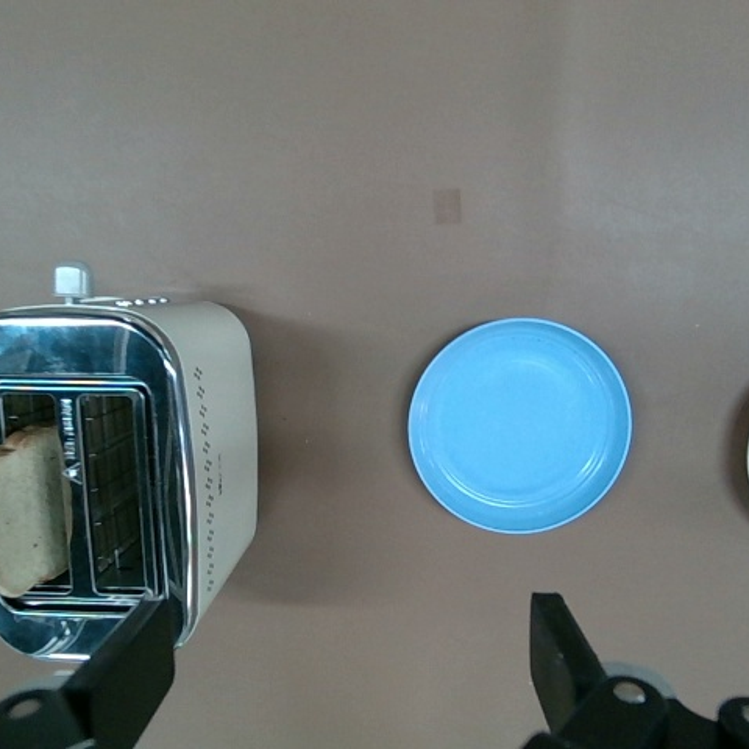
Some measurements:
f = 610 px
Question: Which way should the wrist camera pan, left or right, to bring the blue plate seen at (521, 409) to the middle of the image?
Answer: Right.

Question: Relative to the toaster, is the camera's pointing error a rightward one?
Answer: Yes.

